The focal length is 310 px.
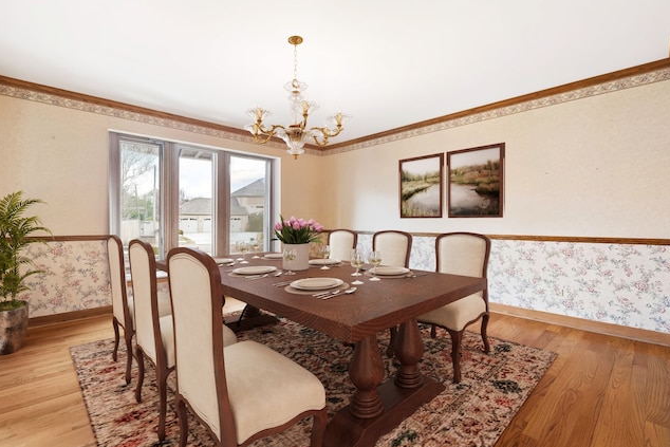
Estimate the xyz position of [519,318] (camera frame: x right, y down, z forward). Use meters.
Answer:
(1.97, 1.01, 3.31)

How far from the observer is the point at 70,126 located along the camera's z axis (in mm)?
3154

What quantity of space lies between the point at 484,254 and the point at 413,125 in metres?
2.44

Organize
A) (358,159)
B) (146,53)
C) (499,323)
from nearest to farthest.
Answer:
(146,53) < (499,323) < (358,159)

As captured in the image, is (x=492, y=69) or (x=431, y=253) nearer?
(x=492, y=69)

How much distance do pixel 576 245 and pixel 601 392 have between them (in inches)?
61.9

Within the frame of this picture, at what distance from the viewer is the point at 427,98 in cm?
337

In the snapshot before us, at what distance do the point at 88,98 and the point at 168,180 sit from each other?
1117mm

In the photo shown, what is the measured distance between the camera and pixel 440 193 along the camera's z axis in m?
3.96

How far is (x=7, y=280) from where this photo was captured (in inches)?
99.3

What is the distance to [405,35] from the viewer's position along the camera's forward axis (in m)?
2.21

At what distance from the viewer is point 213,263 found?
3.19 feet

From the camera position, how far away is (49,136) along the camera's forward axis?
120 inches

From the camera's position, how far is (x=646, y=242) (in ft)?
8.70

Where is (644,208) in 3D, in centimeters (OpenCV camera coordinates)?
(267, -13, 268)

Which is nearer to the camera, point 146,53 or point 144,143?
point 146,53

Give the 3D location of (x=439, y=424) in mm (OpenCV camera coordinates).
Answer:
(531, 1025, 1582)

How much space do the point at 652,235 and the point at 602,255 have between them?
0.37 meters

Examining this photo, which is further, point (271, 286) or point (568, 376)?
point (568, 376)

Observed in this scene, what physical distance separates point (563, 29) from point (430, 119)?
6.32ft

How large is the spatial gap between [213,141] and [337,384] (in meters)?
3.49

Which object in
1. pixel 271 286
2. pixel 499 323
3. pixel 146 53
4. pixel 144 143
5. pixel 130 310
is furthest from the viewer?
pixel 144 143

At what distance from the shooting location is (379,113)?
3.83 m
